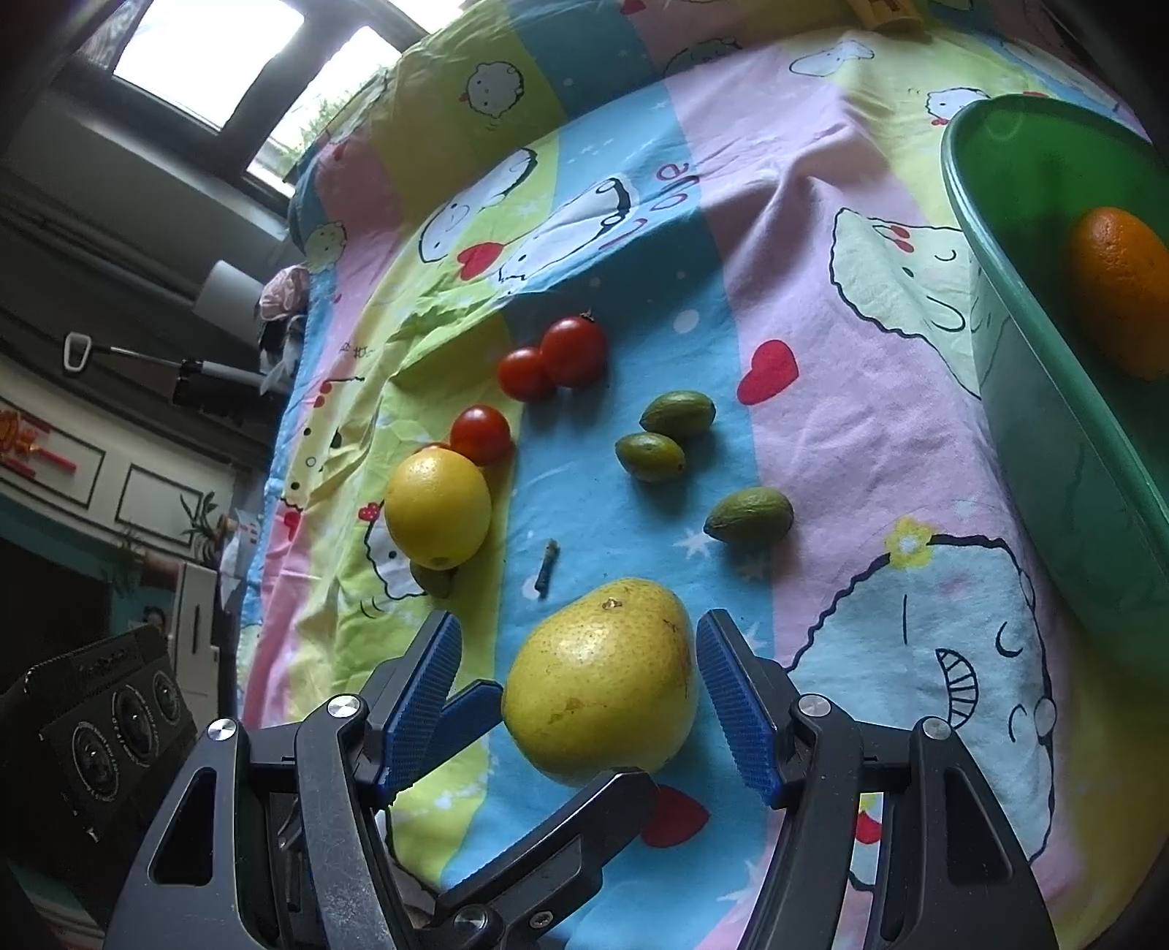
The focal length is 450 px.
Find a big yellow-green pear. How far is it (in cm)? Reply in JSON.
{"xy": [598, 690], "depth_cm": 10.2}
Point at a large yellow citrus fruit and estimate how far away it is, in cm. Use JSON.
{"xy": [436, 509], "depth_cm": 18.4}
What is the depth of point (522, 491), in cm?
21.4
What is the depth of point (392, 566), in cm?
23.6
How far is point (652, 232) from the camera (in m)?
0.18
